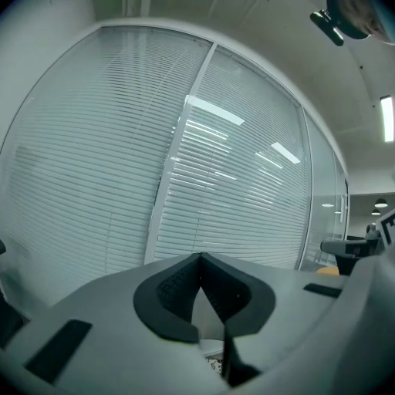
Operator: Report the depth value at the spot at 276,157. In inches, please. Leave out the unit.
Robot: 25.3
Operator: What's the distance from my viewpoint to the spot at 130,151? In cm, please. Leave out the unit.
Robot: 40.1
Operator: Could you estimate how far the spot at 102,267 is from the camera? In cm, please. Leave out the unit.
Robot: 35.0
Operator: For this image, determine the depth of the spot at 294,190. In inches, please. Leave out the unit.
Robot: 27.8
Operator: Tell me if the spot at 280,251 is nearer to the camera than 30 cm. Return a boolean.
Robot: False
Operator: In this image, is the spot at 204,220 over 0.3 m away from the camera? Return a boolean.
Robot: True
